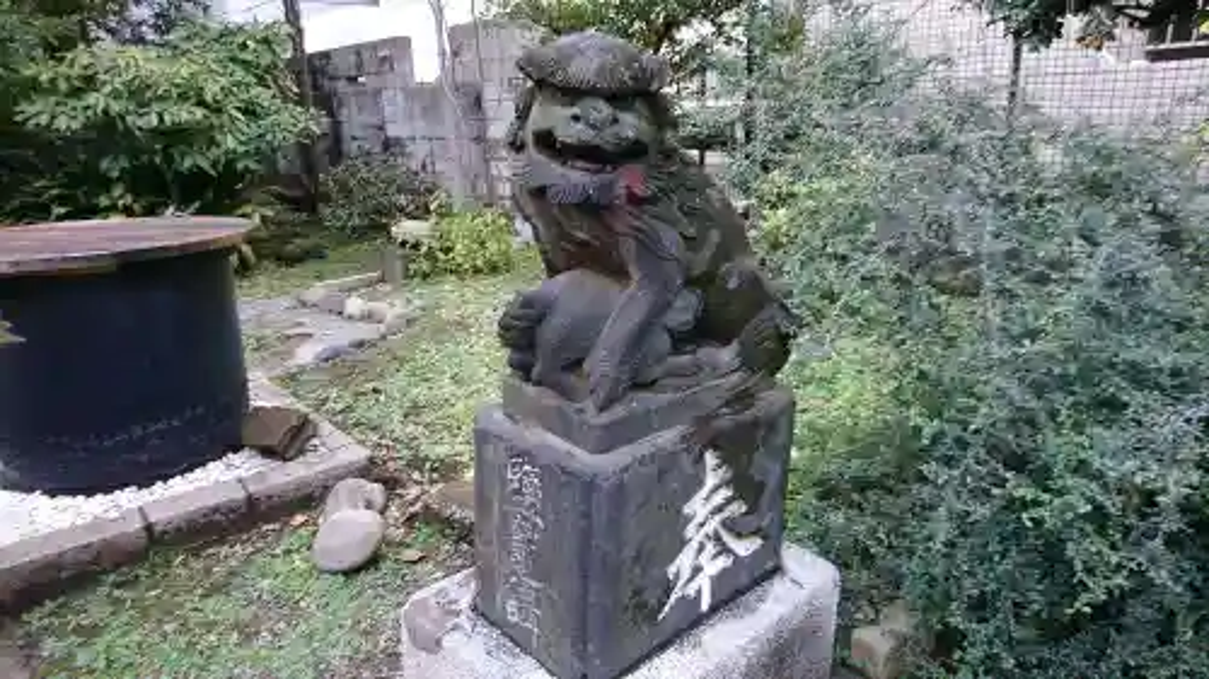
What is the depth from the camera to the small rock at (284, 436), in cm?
302.5
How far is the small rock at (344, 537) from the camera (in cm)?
249.6
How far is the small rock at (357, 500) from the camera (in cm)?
277.0
